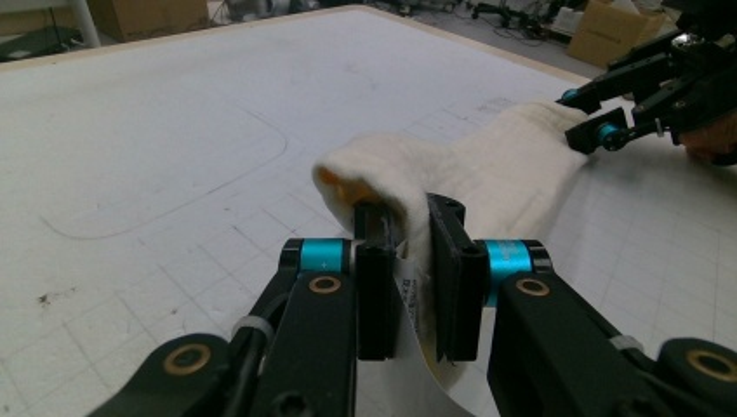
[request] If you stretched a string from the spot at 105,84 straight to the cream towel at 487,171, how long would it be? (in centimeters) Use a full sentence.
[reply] A string stretched from the spot at 105,84 to the cream towel at 487,171 would measure 30.1 cm.
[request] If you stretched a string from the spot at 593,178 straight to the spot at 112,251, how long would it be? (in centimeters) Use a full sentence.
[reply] A string stretched from the spot at 593,178 to the spot at 112,251 would measure 30.8 cm.
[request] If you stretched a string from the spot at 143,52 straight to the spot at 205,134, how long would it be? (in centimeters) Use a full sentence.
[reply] A string stretched from the spot at 143,52 to the spot at 205,134 would measure 16.7 cm.
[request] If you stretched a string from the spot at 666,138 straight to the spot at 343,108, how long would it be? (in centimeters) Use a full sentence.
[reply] A string stretched from the spot at 666,138 to the spot at 343,108 would measure 30.5 cm.
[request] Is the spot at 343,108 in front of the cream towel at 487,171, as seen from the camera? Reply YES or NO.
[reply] NO
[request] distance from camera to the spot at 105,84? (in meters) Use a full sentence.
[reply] From the viewpoint of this photo, the spot at 105,84 is 0.298 m away.
